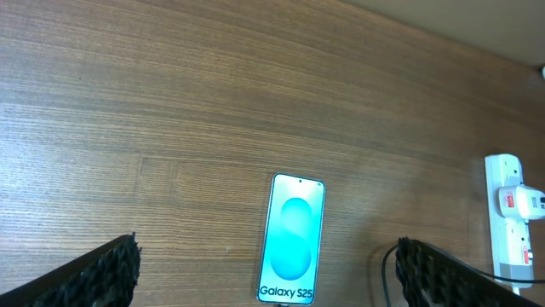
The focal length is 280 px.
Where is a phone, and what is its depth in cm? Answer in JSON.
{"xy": [288, 275], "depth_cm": 31.7}
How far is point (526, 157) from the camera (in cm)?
51.0
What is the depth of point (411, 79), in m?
0.45
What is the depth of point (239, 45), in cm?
36.5
